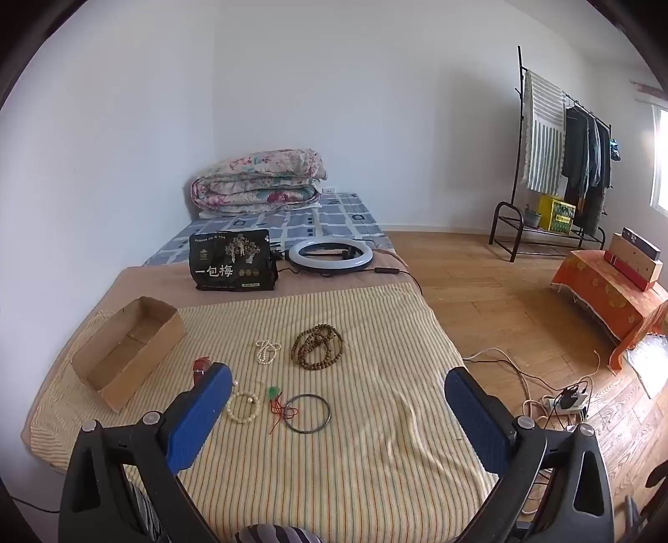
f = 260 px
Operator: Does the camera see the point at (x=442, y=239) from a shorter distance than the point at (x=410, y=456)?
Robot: no
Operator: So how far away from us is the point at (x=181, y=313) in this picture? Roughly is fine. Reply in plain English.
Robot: Roughly 55 cm.
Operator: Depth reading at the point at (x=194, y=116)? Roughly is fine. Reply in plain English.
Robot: That's 111 cm.
